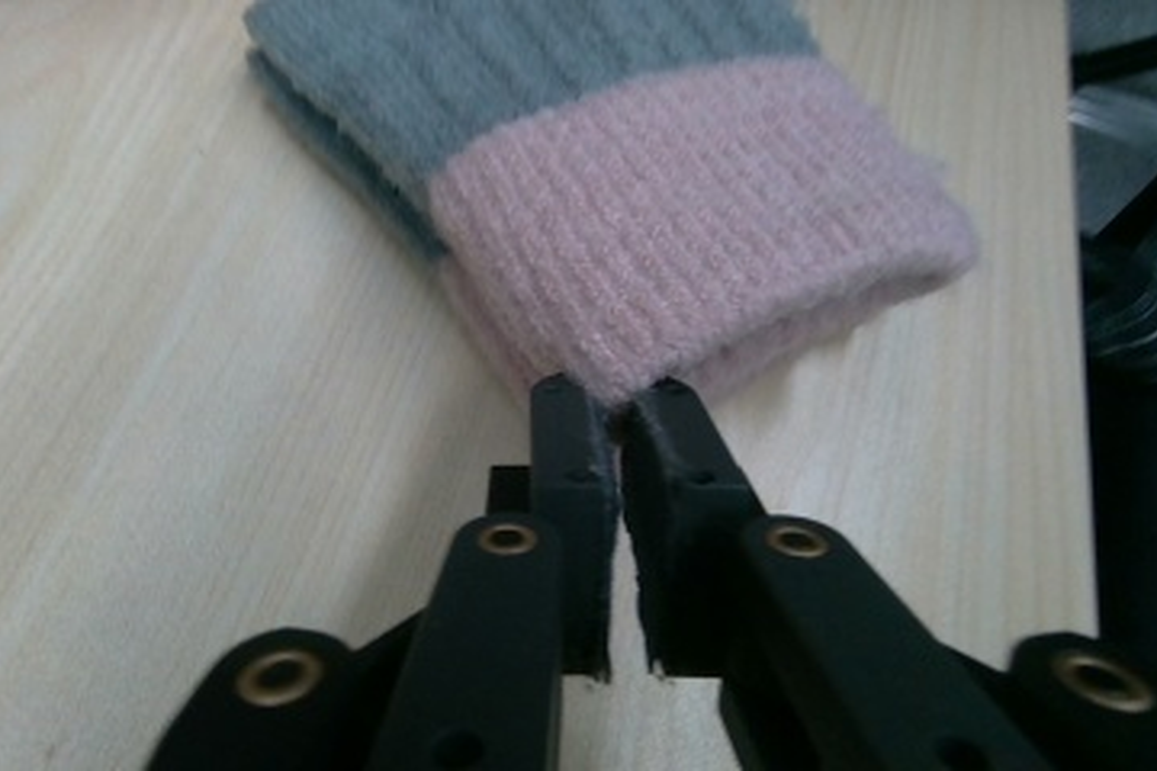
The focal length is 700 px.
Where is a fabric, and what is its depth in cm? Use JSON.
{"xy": [663, 200], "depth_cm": 12.0}
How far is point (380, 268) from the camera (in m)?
0.14
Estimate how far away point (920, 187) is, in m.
0.11
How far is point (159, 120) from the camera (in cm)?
14.6
